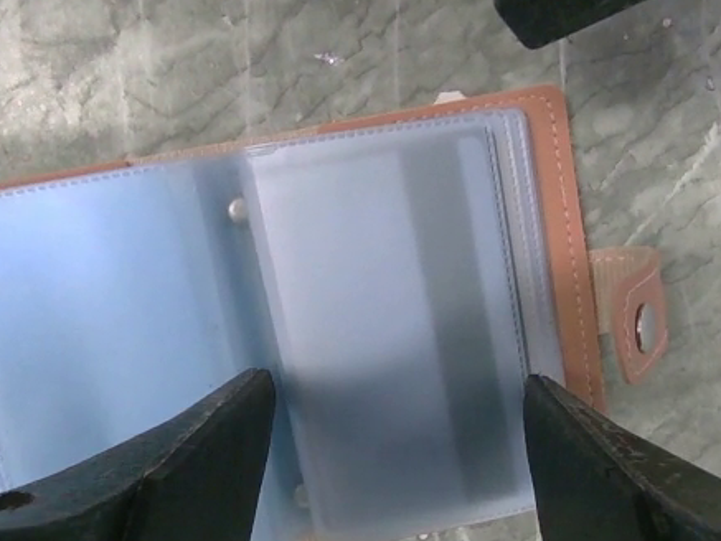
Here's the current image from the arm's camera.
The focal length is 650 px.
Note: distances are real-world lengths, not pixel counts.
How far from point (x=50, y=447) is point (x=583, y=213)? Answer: about 135 millimetres
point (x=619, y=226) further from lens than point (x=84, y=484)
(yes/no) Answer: yes
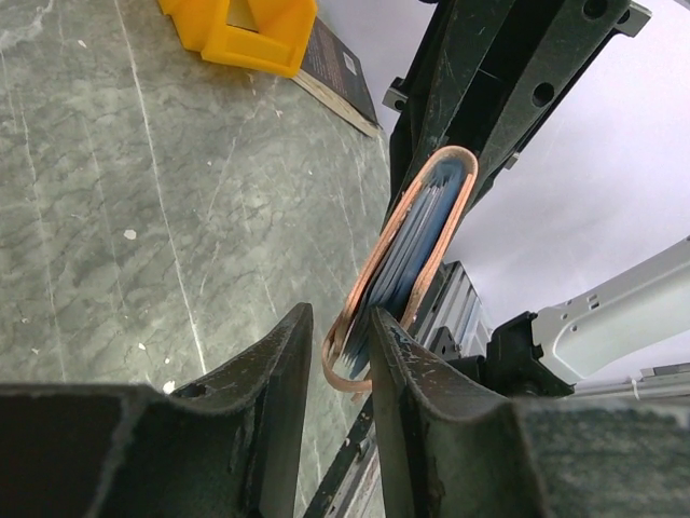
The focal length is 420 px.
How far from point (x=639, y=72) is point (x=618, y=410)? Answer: about 664 millimetres
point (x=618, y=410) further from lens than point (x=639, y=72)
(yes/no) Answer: no
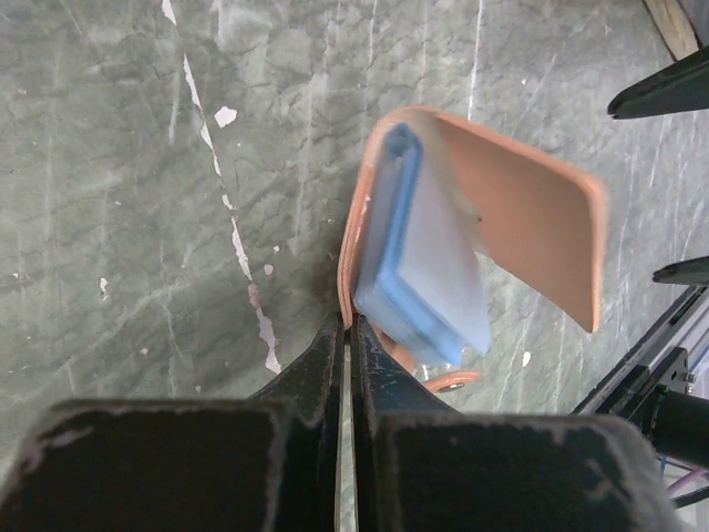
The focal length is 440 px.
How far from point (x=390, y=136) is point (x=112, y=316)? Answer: about 113 millimetres
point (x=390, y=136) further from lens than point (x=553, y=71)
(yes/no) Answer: no
